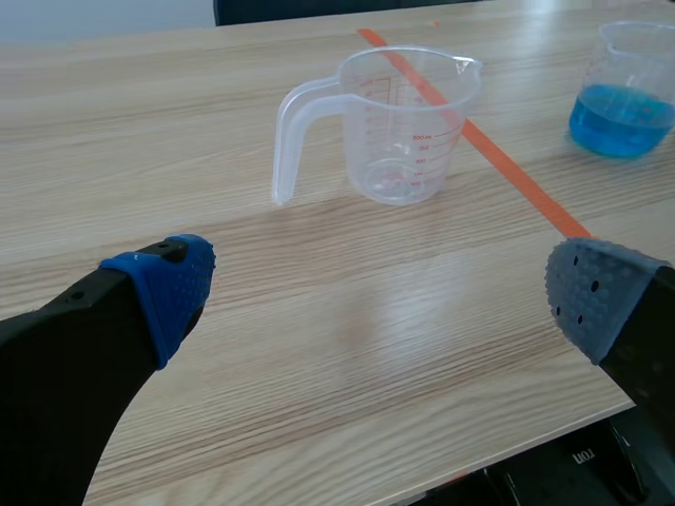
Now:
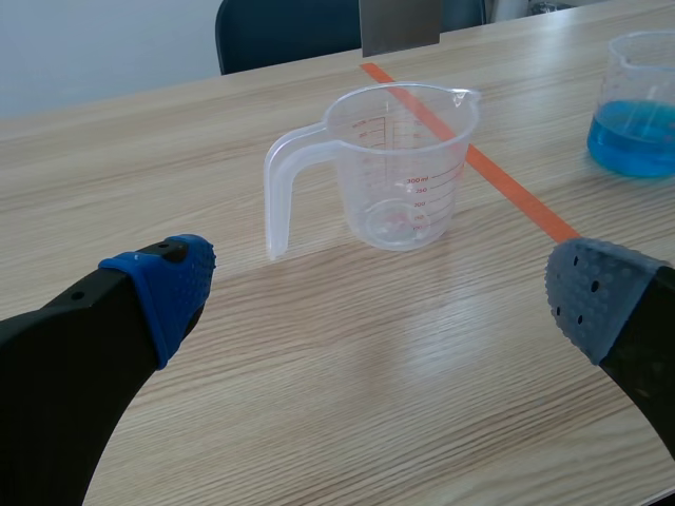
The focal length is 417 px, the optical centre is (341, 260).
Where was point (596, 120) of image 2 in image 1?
[579, 101]
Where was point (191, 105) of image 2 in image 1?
[188, 54]
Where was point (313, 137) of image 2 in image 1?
[328, 90]
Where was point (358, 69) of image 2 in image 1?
[355, 33]
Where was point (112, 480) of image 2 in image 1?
hidden
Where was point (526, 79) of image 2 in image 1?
[517, 59]
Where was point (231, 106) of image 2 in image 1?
[230, 58]
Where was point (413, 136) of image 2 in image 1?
[416, 99]
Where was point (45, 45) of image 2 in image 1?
out of view
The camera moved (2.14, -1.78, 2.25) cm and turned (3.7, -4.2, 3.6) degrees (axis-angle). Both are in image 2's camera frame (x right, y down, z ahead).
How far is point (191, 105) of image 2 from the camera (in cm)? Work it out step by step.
In image 1: (188, 54)
Lens distortion: small
Without the rotation = (188, 54) rotated by (-3.7, 4.2, -3.6) degrees = (214, 99)
Parallax in x = 214 - 191 = 23 px
Pixels from centre = 214 - 341 = -127 px
Depth = (focal length · move right - pixels from centre · move ahead) / parallax = (417 · 2.14 - (-127) · 2.25) / 23 = (892.38 - (-285.75)) / 23 = 1178.13 / 23 = 51.2 cm
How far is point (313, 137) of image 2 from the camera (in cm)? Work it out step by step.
In image 1: (328, 90)
Lens distortion: small
Without the rotation = (328, 90) rotated by (-3.7, 4.2, -3.6) degrees = (349, 121)
Parallax in x = 349 - 313 = 36 px
Pixels from centre = 349 - 341 = 8 px
Depth = (focal length · move right - pixels from centre · move ahead) / parallax = (417 · 2.14 - 8 · 2.25) / 36 = (892.38 - 18) / 36 = 874.38 / 36 = 24.3 cm
